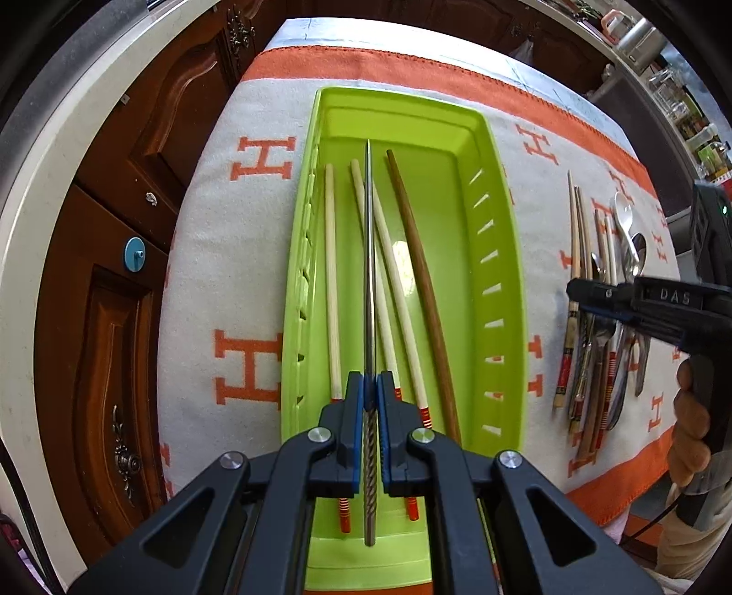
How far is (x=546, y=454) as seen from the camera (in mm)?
165

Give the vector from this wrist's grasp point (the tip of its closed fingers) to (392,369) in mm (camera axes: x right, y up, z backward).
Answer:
(16, 2, -25)

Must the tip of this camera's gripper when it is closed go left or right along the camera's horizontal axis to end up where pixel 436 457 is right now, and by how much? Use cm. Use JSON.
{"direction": "right", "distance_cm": 2.0}

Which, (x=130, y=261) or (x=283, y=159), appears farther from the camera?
(x=130, y=261)

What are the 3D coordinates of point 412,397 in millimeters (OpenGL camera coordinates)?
(29, -51, -159)

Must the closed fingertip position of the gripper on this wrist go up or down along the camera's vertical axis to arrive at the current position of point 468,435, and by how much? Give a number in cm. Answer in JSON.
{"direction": "down", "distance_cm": 4.5}

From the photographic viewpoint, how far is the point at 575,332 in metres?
0.18

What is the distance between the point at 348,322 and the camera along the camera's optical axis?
0.533ft

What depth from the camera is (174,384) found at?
145mm

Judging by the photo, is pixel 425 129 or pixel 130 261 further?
pixel 130 261

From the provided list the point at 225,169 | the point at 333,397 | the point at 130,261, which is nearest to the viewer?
the point at 333,397

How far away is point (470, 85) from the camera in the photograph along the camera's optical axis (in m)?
0.22

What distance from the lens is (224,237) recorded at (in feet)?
0.54

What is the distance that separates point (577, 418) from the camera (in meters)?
0.17

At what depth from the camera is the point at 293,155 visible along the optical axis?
0.18 m

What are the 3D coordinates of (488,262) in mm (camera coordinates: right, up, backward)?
(76, 30, -160)

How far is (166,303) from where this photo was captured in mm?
154

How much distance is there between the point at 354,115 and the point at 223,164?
0.10 m

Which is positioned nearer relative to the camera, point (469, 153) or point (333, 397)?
point (333, 397)

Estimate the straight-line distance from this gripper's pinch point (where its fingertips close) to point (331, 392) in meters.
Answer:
0.03

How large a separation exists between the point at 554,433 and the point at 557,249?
0.15 m

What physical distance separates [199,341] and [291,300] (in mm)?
82

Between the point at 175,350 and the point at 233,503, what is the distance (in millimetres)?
132

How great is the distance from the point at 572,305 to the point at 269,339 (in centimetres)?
22.8

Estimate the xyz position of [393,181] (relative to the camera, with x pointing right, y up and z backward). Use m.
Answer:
(0.020, 0.090, -0.181)

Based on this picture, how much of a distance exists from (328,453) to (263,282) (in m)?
0.12

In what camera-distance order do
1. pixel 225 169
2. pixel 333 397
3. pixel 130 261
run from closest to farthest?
pixel 333 397
pixel 225 169
pixel 130 261
